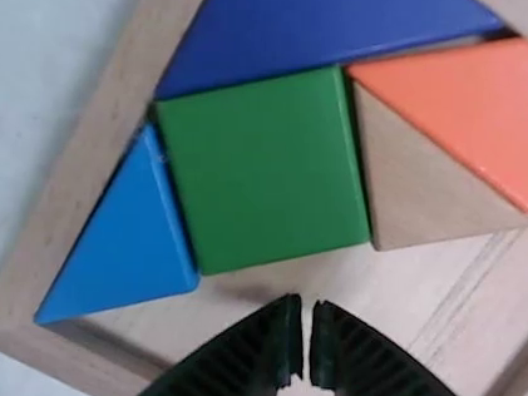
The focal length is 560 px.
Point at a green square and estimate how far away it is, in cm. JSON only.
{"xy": [266, 163], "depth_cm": 11.4}
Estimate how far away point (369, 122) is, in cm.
11.3
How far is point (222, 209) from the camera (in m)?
0.12
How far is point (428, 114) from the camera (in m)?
0.11
